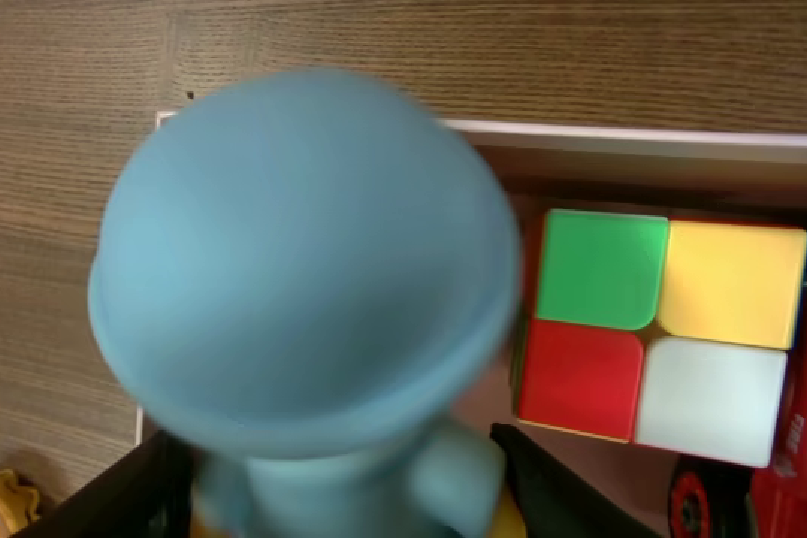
The straight-line distance between the gripper tips and the multicoloured two-by-two puzzle cube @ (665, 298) is 8 centimetres.
